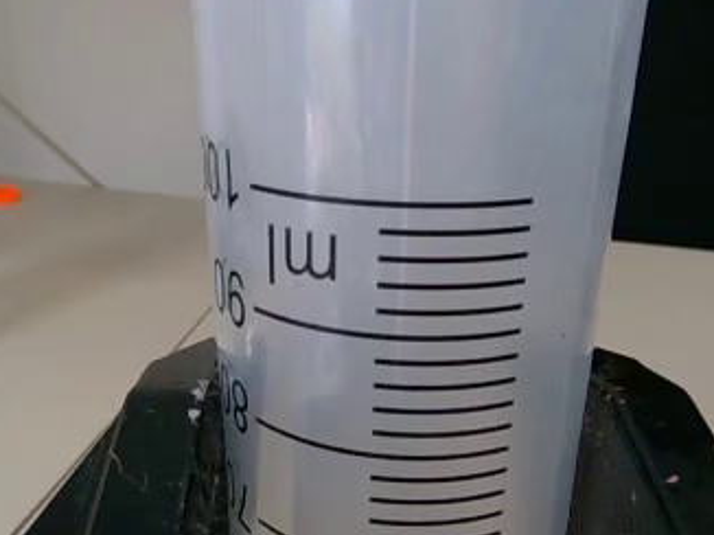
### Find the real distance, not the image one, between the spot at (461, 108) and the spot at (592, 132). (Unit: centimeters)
I get 1.2 centimetres.

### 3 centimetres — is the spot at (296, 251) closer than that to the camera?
Nope

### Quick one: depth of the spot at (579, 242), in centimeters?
7.1 centimetres, roughly.

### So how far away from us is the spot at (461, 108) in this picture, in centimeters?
Close to 6.5 centimetres.

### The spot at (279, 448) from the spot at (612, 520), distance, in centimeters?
It comes to 2.9 centimetres.

